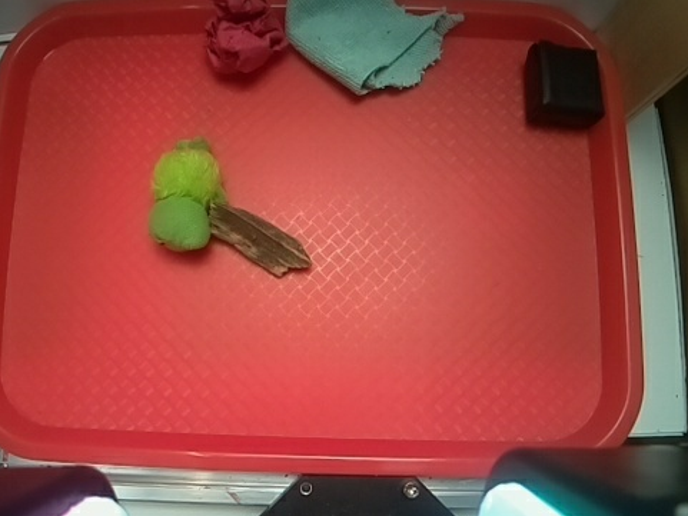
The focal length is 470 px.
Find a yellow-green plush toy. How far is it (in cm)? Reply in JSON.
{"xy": [182, 195], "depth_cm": 27.1}
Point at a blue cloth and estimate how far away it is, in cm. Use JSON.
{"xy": [366, 32], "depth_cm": 30.0}
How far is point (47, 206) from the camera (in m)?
0.30
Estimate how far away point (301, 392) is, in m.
0.28
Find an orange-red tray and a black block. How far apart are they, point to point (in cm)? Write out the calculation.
Orange-red tray: at (425, 362), depth ≈ 28.4 cm
Black block: at (561, 83), depth ≈ 27.9 cm
Difference across the image ≈ 19.3 cm
Depth difference = 28.4 − 27.9 = 0.5 cm
Total distance = √(difference across the image² + depth difference²) = √(19.3² + 0.5²) = 19.3 cm
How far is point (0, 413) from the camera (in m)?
0.28
